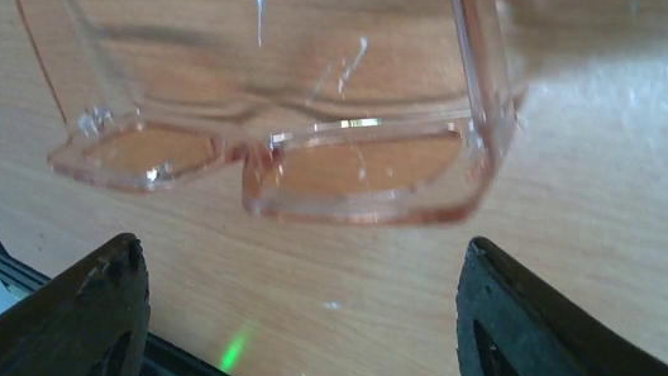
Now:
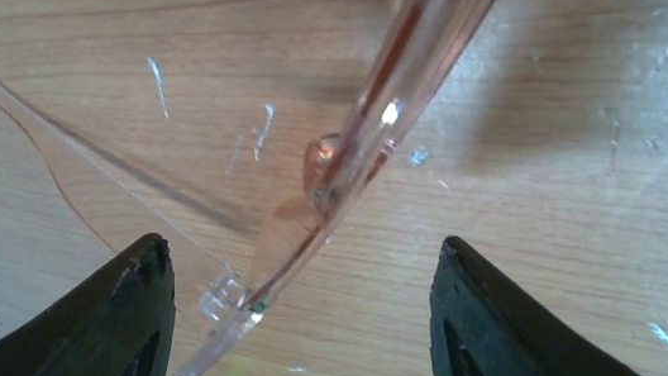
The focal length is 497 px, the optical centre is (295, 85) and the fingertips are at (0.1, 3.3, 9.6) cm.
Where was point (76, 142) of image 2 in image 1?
[162, 64]
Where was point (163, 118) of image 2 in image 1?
[256, 45]
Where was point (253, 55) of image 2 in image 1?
out of view
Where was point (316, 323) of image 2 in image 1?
[362, 259]
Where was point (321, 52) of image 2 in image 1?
out of view
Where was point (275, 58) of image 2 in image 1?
out of view
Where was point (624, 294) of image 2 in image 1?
out of view
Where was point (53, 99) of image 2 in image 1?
[150, 20]
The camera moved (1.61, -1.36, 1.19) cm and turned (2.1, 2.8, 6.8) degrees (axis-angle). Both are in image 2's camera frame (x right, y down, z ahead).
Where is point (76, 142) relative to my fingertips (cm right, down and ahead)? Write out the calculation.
Same point in image 1: (162, 64)
Lens distortion: small
Corrected for the turn = (162, 64) rotated by (-2.1, -2.8, -6.8) degrees = (135, 100)
Parallax in x = 135 − 76 = 59 px
Pixels from centre = 135 − 295 = -160 px
Depth = (focal length × move right − pixels from centre × move ahead) / parallax = (497 × 1.61 − (-160) × 1.19) / 59 = (800.17 − (-190.4)) / 59 = 990.57 / 59 = 16.8 cm
Right of the camera = (x − centre x) × depth / focal length = (76 − 295) × 16.8 / 497 = -7.4 cm
Down from the camera = (y − centre y) × depth / focal length = (142 − 85) × 16.8 / 497 = 1.9 cm
Offset = (right, down, depth) − fingertips = (-7.4, 1.9, 16.8) − (0.1, 3.3, 9.6) = (-7.5, -1.4, 7.2) cm
Would the fingertips close on that exact spot? no
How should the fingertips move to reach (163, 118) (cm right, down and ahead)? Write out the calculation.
Same point in image 1: (256, 45)
Lens distortion: small
Corrected for the turn = (256, 45) rotated by (-2.1, -2.8, -6.8) degrees = (228, 69)
Parallax in x = 228 − 163 = 65 px
Pixels from centre = 228 − 295 = -67 px
Depth = (focal length × move right − pixels from centre × move ahead) / parallax = (497 × 1.61 − (-67) × 1.19) / 65 = (800.17 − (-79.73)) / 65 = 879.9 / 65 = 13.5 cm
Right of the camera = (x − centre x) × depth / focal length = (163 − 295) × 13.5 / 497 = -3.6 cm
Down from the camera = (y − centre y) × depth / focal length = (118 − 85) × 13.5 / 497 = 0.9 cm
Offset = (right, down, depth) − fingertips = (-3.6, 0.9, 13.5) − (0.1, 3.3, 9.6) = (-3.7, -2.4, 3.9) cm
Would the fingertips close on that exact spot? no
